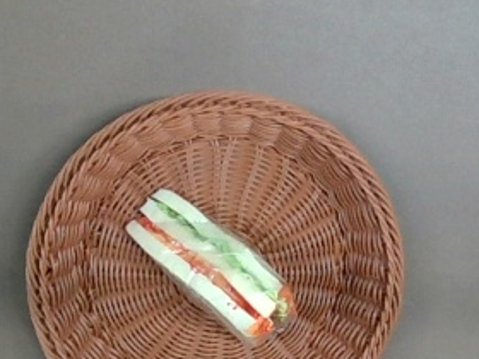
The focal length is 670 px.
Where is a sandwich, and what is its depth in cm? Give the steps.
Pixel: (212, 267)
Edge pixels: (189, 292), (235, 239)
Apparent size = √((235 − 189)² + (292 − 239)²) = 70 px
True size ≈ 5.1 cm
Distance = focal length × true size ÷ apparent size = 670 × 5.1 ÷ 70 = 48.8 cm
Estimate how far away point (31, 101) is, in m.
0.526
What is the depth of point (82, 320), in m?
0.549
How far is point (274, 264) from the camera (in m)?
0.556
